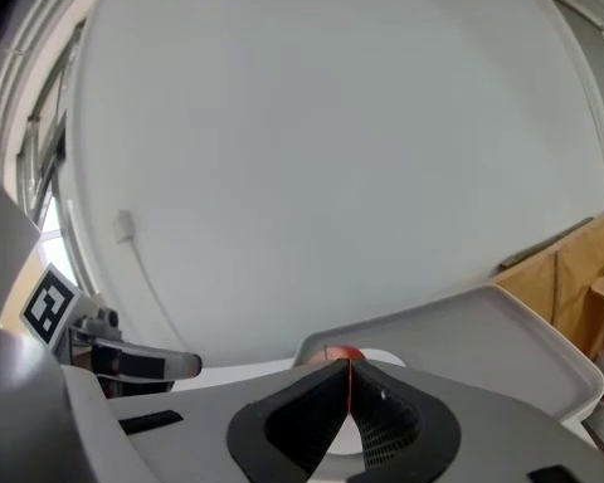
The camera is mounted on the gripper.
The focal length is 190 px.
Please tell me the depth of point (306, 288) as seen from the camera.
It's about 18.9 in away.
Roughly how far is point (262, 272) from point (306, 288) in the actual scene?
It comes to 4.8 in.
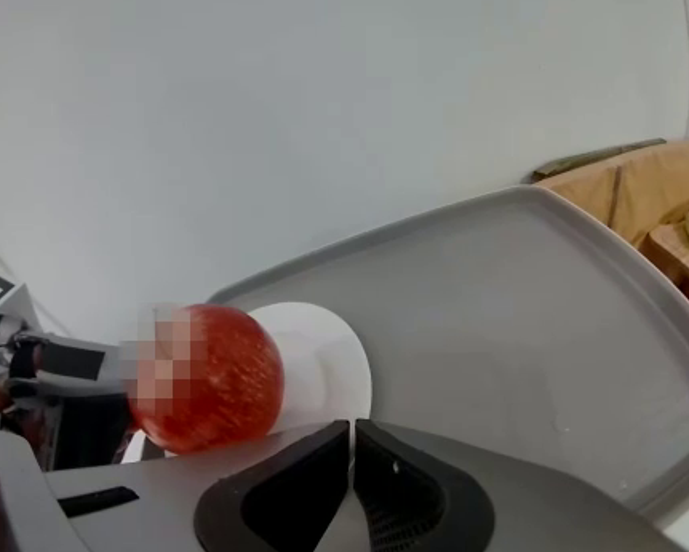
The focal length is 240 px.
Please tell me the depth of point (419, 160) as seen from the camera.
It's about 13.7 in away.
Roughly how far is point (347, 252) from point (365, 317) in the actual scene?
It comes to 3.8 in.
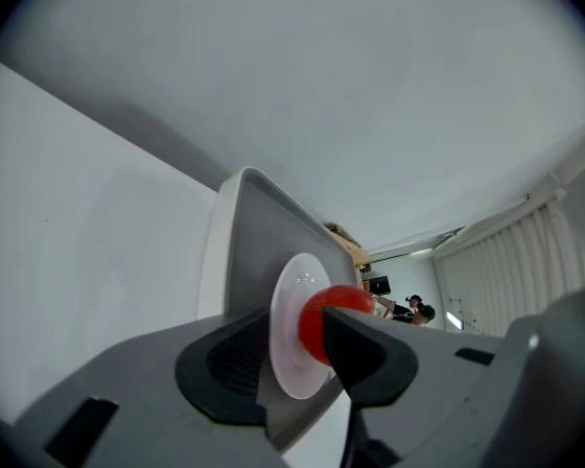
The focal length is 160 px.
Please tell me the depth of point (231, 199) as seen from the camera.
It's about 5.0 in away.
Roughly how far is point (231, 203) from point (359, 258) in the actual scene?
It comes to 58.5 in.
